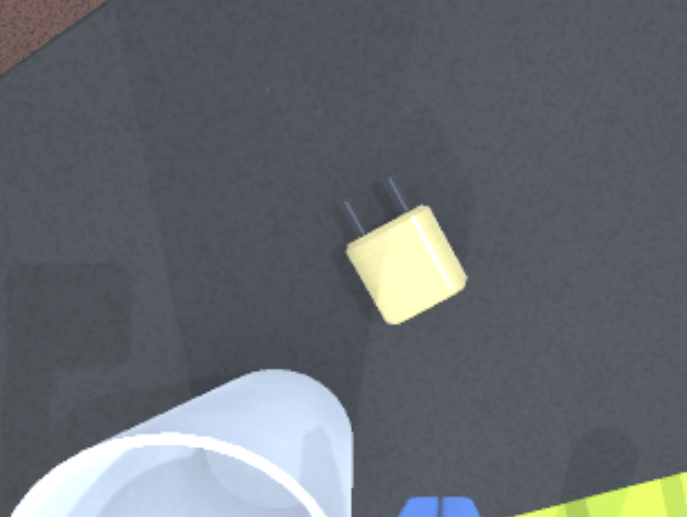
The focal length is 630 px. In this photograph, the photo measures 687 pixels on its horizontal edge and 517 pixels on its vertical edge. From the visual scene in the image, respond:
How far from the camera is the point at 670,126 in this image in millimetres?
239

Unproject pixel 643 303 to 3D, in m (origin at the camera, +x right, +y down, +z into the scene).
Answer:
(0.128, 0.019, 0.248)

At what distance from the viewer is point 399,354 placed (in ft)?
0.875

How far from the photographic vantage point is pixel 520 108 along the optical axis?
249 millimetres

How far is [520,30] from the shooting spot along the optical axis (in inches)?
9.68

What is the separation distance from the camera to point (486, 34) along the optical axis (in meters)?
0.248

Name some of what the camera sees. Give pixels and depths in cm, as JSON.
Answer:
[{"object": "plug", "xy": [403, 260], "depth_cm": 23.6}]

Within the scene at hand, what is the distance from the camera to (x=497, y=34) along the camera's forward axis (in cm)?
24.7

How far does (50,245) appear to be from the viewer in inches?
11.18

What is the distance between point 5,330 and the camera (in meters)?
0.291
